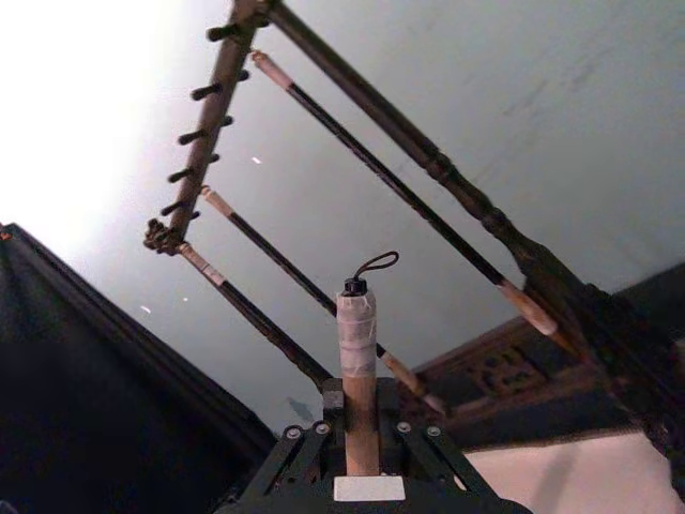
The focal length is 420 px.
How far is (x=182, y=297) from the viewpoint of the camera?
852 mm

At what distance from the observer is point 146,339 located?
103.6 cm

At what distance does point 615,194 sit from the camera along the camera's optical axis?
341 mm

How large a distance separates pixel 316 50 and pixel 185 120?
38.6cm

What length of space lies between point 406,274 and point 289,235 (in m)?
0.170

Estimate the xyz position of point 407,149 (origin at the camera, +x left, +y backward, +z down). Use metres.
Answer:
(-0.035, -0.218, -0.056)

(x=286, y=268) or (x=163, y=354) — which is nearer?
(x=286, y=268)

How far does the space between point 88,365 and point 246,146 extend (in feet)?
2.459

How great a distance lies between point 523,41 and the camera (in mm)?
313

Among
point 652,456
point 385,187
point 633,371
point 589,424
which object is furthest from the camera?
point 385,187

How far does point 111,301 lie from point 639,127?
1.112m

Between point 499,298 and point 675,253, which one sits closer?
point 675,253

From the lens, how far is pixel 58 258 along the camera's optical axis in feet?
3.488

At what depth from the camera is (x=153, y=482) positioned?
35.00 inches

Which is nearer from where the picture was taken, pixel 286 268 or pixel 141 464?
pixel 286 268

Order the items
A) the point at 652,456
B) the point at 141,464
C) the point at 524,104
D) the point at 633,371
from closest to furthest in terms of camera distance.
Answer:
1. the point at 633,371
2. the point at 652,456
3. the point at 524,104
4. the point at 141,464

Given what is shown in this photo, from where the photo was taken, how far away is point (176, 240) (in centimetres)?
39.5

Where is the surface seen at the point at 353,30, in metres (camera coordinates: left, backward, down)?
(-0.012, -0.369, -0.200)

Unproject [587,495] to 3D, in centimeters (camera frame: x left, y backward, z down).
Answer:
(-15.1, -25.5, 14.6)

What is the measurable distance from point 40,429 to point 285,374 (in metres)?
0.518

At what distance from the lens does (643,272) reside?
1.198 feet

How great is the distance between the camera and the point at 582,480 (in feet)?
0.870

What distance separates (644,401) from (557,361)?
5.5cm
